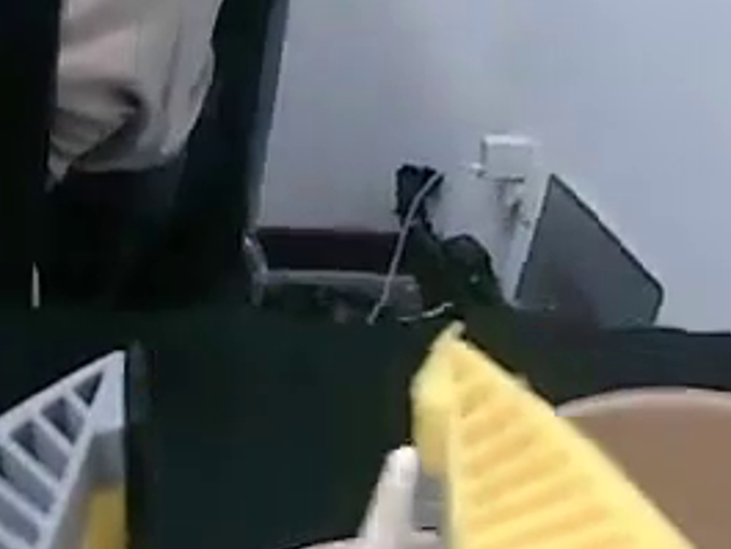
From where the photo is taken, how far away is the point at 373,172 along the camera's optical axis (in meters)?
1.488

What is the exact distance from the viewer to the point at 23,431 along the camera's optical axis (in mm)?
113

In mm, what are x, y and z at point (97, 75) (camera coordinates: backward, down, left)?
(-542, -88, 119)

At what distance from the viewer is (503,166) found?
139.6cm

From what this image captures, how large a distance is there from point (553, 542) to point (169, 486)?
1.175 ft

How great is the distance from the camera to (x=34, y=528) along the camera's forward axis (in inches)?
4.02

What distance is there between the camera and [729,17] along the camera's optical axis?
105.7 cm

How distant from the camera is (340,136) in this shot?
1.463m

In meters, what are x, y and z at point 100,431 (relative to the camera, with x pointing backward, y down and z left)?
(-0.115, 0.015, 0.024)

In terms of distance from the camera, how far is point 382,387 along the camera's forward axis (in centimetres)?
52.8

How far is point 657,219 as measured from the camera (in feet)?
3.820

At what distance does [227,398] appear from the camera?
0.499 meters

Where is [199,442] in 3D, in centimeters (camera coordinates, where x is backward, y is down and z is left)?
(-47.2, 6.3, 6.2)
